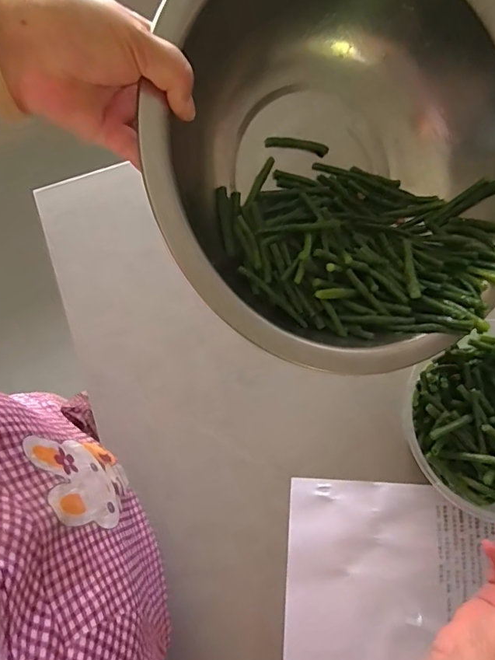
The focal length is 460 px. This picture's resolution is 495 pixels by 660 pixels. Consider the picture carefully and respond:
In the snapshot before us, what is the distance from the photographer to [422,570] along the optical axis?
16.18 inches

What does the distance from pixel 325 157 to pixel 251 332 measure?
19.7 cm

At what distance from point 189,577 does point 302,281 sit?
0.964 ft

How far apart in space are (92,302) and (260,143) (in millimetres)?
238

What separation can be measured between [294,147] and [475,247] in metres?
0.177

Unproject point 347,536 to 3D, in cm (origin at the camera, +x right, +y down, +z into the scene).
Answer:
(9.6, 19.6, 42.3)

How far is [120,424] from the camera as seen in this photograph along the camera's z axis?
0.462 m

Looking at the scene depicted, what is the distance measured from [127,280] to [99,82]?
25.7 cm

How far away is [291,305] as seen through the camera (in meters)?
0.358

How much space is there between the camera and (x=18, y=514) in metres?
0.236

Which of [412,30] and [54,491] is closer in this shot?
[54,491]

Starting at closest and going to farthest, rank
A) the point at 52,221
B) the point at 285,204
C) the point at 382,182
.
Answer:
1. the point at 285,204
2. the point at 382,182
3. the point at 52,221

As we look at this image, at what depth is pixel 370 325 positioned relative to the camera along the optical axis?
0.365 m

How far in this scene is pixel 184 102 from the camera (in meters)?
0.284

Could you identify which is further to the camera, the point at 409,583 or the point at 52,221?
the point at 52,221

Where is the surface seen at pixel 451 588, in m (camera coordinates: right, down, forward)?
(0.188, 0.238, 0.405)

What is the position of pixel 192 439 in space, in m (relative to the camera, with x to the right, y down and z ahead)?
(-0.054, 0.110, 0.457)

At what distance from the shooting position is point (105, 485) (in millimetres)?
332

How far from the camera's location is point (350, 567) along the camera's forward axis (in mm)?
416

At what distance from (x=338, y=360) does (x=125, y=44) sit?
0.762 ft

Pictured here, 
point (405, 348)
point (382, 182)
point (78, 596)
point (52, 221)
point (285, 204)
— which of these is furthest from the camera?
point (52, 221)

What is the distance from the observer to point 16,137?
1643mm
